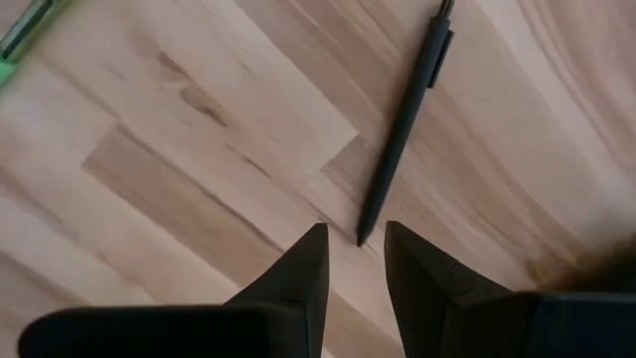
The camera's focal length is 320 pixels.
- What's the approach distance from the fingertips to the black pen near column 399, row 132? In cm, please. No need to be exact.
- 8 centimetres
- Gripper pointing at the black pen near column 399, row 132 with under 2 centimetres of offset from its axis?
- nope
